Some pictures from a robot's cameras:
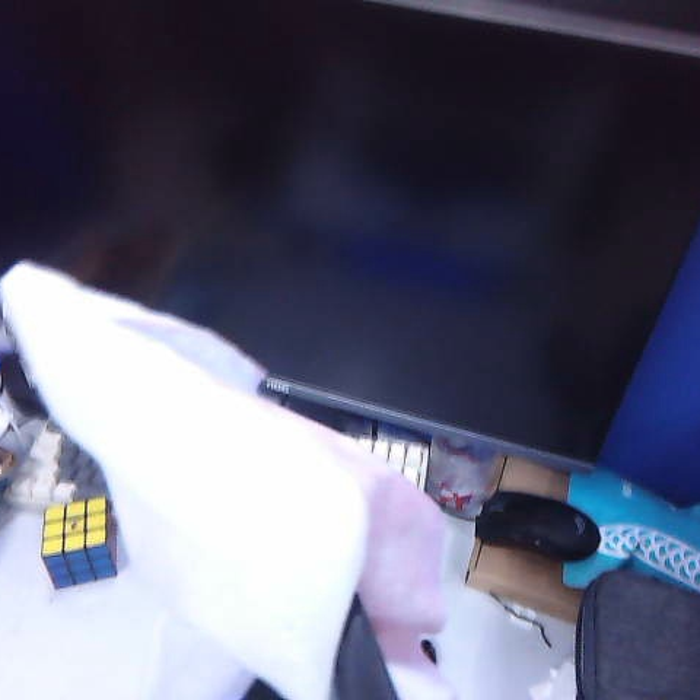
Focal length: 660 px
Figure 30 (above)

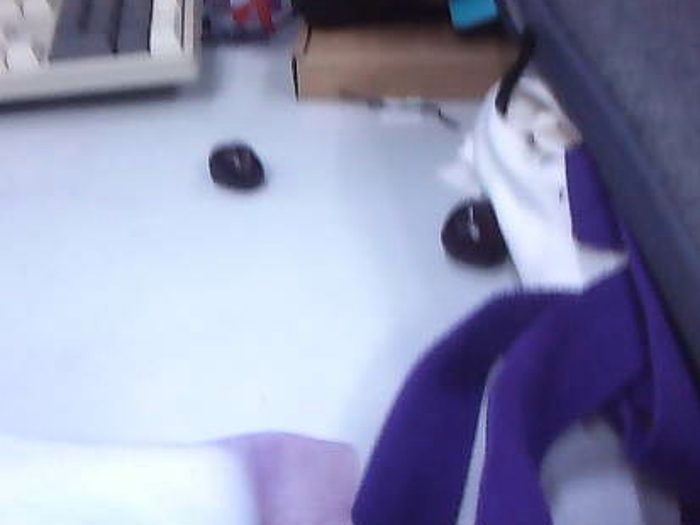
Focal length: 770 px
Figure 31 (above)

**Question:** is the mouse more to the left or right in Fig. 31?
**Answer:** left

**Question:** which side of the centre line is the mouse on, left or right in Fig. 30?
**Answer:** right

